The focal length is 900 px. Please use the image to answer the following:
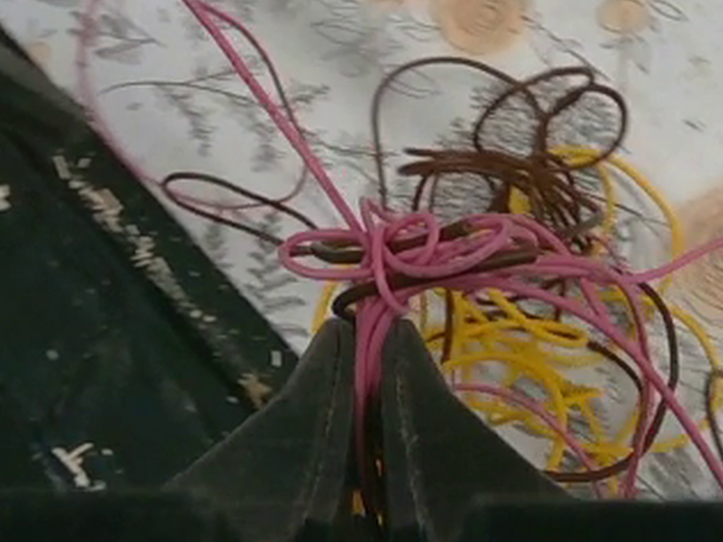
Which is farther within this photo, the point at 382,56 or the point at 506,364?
the point at 382,56

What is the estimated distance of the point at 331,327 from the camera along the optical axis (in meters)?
0.138

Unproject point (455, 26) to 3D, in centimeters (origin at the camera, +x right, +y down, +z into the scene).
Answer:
(2.9, -7.5, 27.4)

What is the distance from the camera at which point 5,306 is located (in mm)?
324

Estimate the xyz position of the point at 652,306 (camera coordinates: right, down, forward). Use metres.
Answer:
(0.079, 0.010, 0.243)

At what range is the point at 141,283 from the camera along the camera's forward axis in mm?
310

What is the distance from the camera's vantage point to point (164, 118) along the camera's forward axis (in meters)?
0.307

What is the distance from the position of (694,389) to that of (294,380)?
0.157m

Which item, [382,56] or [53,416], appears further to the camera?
[53,416]

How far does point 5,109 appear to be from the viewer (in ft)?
0.370

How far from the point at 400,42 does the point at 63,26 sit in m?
0.132

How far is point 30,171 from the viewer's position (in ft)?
1.089

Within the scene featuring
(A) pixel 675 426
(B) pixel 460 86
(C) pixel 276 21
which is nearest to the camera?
(A) pixel 675 426

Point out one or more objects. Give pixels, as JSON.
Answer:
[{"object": "knot", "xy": [529, 272]}]

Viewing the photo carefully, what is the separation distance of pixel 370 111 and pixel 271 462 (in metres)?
0.205

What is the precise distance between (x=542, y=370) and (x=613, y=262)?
36mm

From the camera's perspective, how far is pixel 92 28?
323 millimetres

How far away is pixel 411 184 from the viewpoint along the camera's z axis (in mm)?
272
